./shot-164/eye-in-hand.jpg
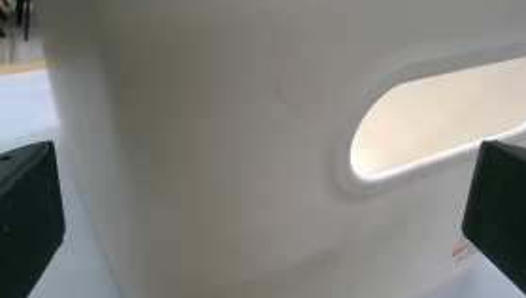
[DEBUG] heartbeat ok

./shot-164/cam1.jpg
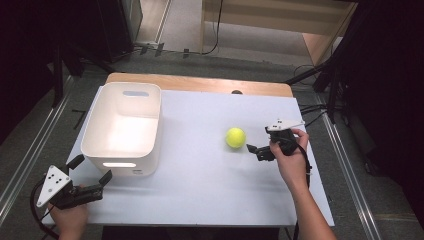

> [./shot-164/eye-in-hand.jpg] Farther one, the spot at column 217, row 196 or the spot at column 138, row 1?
The spot at column 217, row 196 is further.
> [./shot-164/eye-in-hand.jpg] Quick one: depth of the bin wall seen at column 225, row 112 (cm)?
8.6 centimeters.
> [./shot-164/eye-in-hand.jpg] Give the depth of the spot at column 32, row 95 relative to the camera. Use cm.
It's about 34.3 centimeters away.
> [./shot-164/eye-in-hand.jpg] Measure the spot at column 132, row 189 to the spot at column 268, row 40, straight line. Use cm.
I'd say 4.2 centimeters.
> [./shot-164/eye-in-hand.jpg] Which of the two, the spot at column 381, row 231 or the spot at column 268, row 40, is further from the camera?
Looks like the spot at column 381, row 231.
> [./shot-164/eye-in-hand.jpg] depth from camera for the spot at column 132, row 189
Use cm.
About 8.4 centimeters from the camera.
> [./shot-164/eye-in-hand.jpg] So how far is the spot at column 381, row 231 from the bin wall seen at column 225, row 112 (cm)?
The distance is about 8.3 centimeters.
